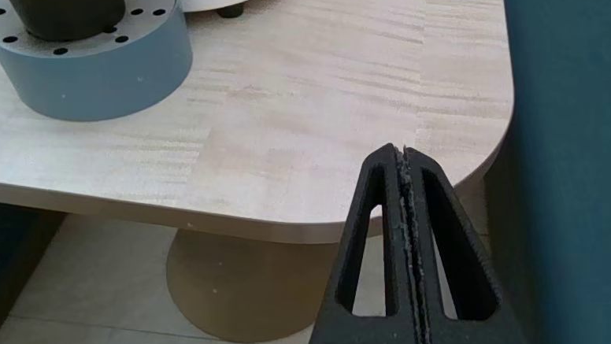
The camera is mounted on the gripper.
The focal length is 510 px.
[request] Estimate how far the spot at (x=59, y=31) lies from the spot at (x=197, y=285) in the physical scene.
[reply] about 0.893 m
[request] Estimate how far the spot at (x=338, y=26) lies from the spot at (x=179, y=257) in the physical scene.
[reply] about 0.895 m
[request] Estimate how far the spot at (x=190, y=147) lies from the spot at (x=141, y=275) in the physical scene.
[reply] about 0.930 m
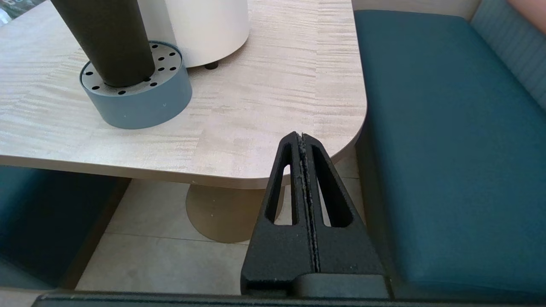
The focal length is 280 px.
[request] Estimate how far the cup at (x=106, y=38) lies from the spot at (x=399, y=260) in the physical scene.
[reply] about 0.610 m
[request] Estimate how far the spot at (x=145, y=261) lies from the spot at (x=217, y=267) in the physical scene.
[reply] about 0.272 m
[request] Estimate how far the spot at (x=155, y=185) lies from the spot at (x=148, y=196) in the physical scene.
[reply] about 0.060 m
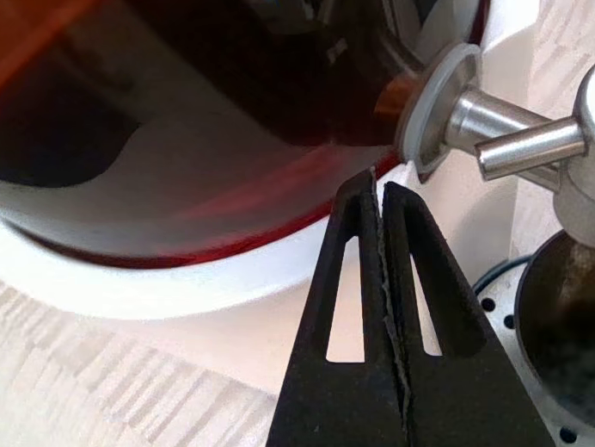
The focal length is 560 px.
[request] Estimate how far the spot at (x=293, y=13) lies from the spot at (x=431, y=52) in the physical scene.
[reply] about 0.047 m
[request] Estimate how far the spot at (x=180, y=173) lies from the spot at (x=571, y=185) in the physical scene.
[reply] about 0.082 m
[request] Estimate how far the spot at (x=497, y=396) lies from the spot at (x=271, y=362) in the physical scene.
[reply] about 0.145 m
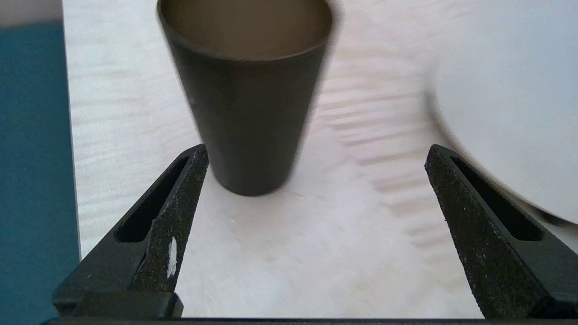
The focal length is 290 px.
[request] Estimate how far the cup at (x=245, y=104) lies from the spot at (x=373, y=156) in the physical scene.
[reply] about 0.130 m
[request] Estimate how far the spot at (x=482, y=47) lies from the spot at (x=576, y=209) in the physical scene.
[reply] about 0.203 m
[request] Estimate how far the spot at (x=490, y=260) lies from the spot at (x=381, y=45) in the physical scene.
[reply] about 0.290 m
